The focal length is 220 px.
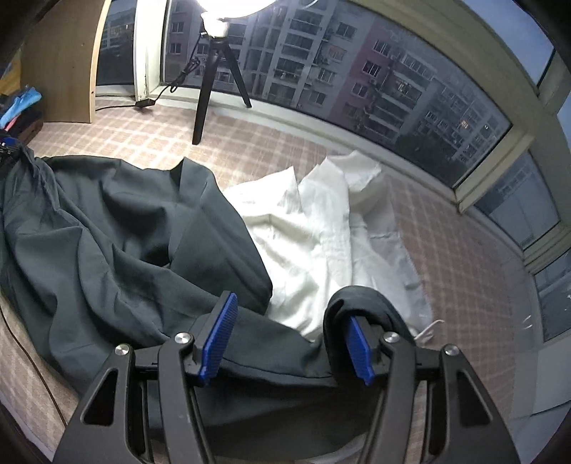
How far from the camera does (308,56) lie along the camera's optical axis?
315 mm

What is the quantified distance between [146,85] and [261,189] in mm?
452

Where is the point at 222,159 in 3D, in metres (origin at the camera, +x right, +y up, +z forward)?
(-0.101, 0.125, 0.321)

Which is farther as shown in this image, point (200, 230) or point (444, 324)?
point (444, 324)

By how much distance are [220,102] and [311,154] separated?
233 mm

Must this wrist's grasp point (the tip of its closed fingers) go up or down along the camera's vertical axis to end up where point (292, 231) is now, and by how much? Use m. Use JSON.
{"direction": "up", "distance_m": 0.044}

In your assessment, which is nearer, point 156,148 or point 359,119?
point 156,148

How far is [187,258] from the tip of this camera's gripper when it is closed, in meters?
0.077

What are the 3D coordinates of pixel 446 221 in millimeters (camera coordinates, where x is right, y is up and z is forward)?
(378, 41, 417)

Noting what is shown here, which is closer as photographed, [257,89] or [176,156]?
[176,156]

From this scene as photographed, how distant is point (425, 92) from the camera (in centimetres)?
31.4

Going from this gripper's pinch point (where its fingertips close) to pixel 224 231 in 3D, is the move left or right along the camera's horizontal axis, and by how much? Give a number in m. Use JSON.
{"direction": "left", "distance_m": 0.049}

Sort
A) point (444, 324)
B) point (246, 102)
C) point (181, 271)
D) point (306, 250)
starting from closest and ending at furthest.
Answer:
point (181, 271) → point (306, 250) → point (444, 324) → point (246, 102)

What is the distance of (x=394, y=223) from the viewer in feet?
1.088

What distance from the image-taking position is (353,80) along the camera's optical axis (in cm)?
34.1

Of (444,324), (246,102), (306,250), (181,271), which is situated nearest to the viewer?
(181,271)

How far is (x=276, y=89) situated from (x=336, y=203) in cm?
31.6

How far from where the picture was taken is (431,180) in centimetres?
46.4

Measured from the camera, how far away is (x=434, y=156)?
0.432 meters

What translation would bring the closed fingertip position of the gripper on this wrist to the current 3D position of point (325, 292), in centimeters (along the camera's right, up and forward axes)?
(3.4, -1.2, 6.0)

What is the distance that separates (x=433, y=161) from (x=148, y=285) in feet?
2.013

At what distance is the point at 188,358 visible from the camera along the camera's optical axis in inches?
2.55

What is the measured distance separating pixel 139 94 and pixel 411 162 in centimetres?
68.9

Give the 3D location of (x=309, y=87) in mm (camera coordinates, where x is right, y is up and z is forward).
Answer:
(47, 312, 373)

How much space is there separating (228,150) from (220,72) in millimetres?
217

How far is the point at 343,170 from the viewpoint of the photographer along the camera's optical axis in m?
0.291

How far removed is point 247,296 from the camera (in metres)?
0.158
